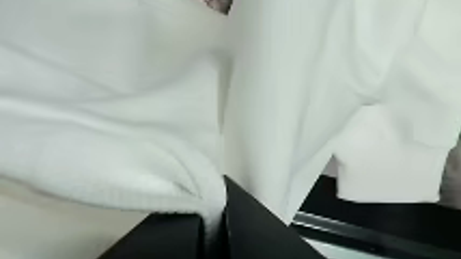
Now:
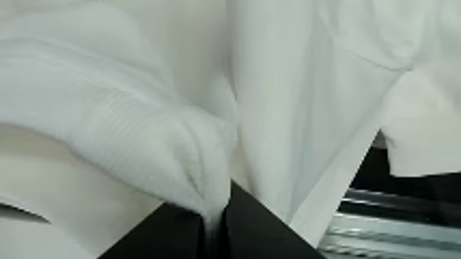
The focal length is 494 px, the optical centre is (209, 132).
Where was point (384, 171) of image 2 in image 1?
[332, 197]
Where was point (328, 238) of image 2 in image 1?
hidden
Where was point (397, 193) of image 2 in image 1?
[343, 220]
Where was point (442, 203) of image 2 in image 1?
[383, 235]
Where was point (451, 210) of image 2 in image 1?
[390, 242]
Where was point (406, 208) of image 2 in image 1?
[349, 236]
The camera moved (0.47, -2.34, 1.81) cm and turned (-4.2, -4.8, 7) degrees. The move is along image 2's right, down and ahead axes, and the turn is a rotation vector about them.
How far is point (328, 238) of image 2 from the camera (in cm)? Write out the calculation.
Same point in image 1: hidden, so can't triangulate
Estimated depth ≈ 46.4 cm
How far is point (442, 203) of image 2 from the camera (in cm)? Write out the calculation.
Same point in image 1: (383, 235)
Lens distortion: small
Without the rotation = (383, 235) rotated by (4.2, 4.8, -7) degrees = (438, 176)
Disparity in y = 176 - 203 = -27 px
Pixels from centre = 176 - 132 = 44 px
Depth = (focal length · move down - pixels from centre · move ahead) / disparity = (494 · (-2.34) - 44 · 1.81) / (-27) = (-1155.96 - 79.64) / (-27) = -1235.6 / (-27) = 45.8 cm
